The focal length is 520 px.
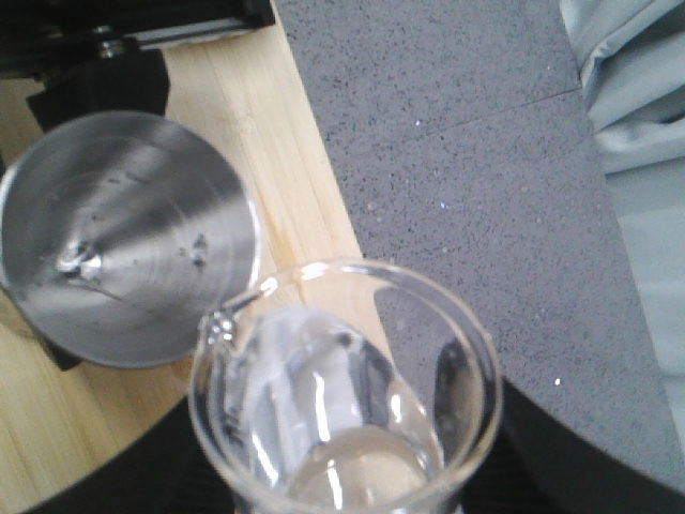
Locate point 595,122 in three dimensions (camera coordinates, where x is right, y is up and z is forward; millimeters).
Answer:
(232, 115, 493)

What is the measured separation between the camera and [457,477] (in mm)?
79

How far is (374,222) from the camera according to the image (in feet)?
1.054

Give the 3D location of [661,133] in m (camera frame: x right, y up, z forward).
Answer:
(0.267, 0.095, 0.448)

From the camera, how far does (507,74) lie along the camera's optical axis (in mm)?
424

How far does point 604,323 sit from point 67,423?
0.429 metres

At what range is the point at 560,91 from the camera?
468 millimetres

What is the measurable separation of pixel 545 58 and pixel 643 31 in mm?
78

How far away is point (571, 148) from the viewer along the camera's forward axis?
469 mm

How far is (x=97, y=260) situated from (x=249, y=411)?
49mm

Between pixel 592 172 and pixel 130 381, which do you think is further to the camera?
pixel 592 172

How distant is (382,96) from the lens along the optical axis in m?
0.338

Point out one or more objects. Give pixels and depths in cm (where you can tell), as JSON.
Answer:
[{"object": "jigger cup", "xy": [128, 236], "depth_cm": 11.9}, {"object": "clear glass beaker", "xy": [343, 408]}]

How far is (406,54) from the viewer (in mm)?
356

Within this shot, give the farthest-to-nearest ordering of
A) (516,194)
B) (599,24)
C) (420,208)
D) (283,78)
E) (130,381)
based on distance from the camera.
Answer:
(599,24) > (516,194) > (420,208) > (283,78) > (130,381)

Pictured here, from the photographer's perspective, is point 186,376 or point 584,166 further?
point 584,166

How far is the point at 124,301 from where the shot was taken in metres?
0.117

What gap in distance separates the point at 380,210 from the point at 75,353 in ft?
0.816
